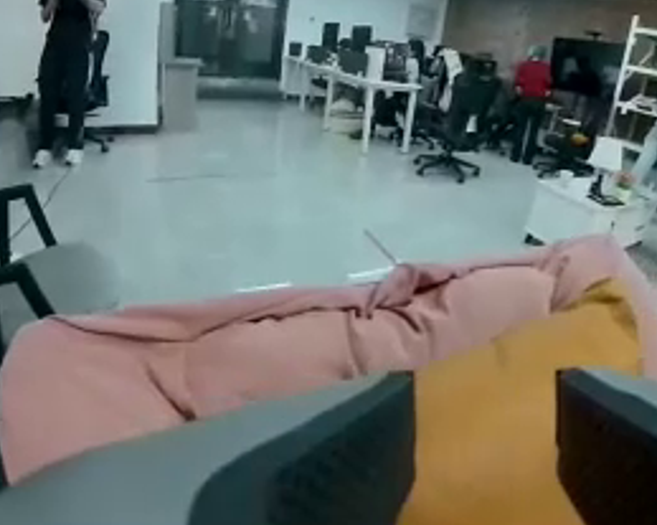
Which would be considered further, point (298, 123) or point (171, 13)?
point (298, 123)

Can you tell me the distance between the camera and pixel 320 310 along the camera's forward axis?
33.9 cm

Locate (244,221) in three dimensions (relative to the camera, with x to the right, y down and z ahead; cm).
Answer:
(-50.5, -23.5, 242.8)

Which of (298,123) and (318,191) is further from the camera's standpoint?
(298,123)

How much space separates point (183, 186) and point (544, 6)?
4882 millimetres

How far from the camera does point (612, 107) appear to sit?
3.114m

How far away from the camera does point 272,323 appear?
1.051 feet

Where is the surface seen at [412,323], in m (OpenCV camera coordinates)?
(0.071, 0.055, 0.337)

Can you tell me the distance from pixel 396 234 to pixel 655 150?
243.4 centimetres

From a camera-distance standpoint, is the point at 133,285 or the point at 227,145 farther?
the point at 227,145

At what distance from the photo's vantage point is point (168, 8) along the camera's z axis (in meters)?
3.466

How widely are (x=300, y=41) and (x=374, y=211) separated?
3831 mm

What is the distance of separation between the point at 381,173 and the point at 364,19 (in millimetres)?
3208

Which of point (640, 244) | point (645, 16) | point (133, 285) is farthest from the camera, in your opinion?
point (645, 16)

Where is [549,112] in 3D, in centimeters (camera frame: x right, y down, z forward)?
(272.5, -190.9, 405.3)

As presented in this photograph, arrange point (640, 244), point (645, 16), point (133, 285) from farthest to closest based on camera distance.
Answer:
point (645, 16), point (640, 244), point (133, 285)

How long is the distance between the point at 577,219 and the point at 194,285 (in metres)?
2.050

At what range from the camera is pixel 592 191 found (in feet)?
6.273

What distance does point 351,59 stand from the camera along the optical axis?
3.784 metres

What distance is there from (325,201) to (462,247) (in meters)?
1.022

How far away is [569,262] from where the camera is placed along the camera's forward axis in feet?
1.297

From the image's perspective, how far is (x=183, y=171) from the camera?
121.19 inches

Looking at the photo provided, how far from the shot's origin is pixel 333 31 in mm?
4503
